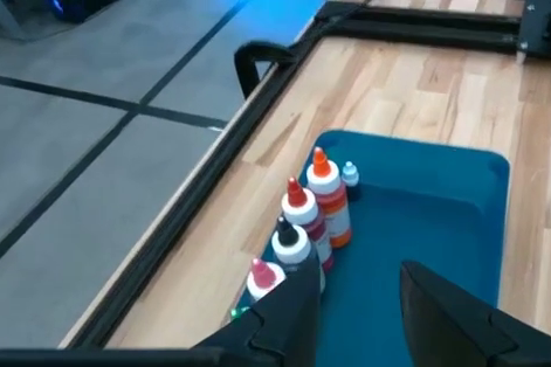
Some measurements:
**Question:** Which sideways direction should the gripper take to stay clear of the tray at pixel (427,212)?
**Answer:** left

**Question:** Compared with the tray at pixel (427,212), is the small bottle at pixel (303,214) further right or left in the photo?
**Answer:** left

